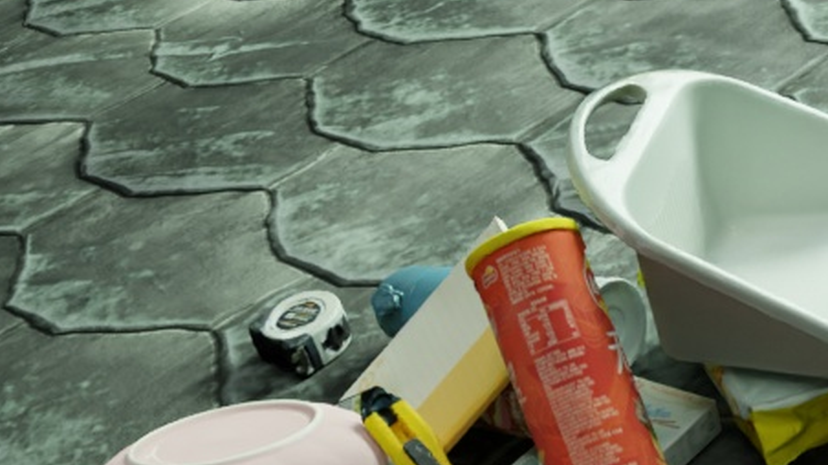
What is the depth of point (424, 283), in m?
1.136
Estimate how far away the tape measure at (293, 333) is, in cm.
126.7
